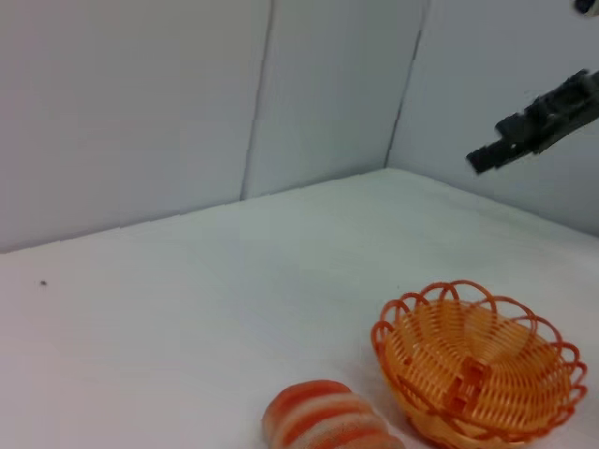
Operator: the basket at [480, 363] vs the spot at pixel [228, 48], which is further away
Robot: spot at pixel [228, 48]
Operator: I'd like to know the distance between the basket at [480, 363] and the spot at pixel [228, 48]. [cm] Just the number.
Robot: 35.1
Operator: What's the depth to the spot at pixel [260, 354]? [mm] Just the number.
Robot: 377
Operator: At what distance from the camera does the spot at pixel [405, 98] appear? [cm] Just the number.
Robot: 90.8
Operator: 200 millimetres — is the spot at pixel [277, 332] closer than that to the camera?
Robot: No.
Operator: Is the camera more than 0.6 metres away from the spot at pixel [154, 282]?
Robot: No.
